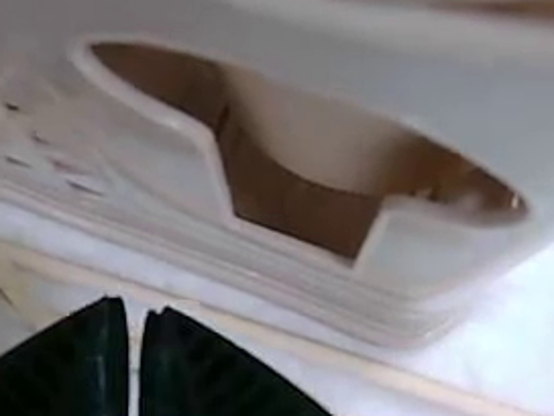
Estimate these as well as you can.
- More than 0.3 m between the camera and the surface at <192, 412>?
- no
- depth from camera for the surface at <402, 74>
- 0.075 m
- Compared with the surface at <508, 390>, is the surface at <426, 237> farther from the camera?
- no
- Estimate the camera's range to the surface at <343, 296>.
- 0.193 m
